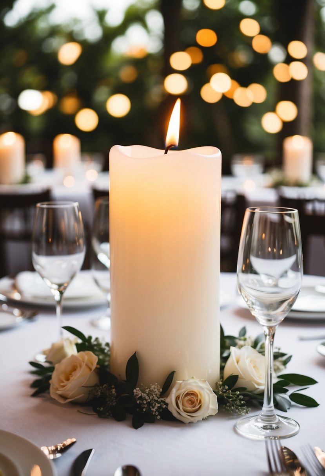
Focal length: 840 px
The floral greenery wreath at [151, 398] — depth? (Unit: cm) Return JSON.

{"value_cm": 78.3}

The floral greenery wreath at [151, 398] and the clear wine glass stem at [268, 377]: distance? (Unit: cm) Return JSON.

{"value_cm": 11.1}

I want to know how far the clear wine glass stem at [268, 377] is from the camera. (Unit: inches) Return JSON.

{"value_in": 29.9}

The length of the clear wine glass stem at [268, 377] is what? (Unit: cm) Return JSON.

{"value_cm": 8.8}

